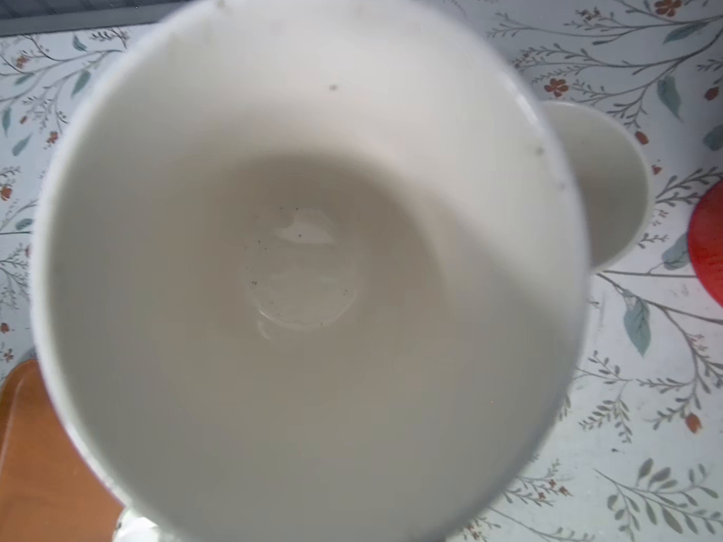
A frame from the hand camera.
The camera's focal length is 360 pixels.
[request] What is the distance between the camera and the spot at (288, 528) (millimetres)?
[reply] Its depth is about 59 mm.
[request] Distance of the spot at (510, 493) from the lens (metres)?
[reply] I'd say 0.260 m.
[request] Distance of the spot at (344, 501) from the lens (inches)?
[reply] Its depth is about 2.6 in.
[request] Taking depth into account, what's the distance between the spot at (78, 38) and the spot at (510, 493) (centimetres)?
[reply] Looks like 55.6 cm.
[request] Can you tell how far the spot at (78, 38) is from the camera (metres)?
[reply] Depth: 0.334 m.
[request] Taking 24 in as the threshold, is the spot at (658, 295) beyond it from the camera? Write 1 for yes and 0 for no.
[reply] 0
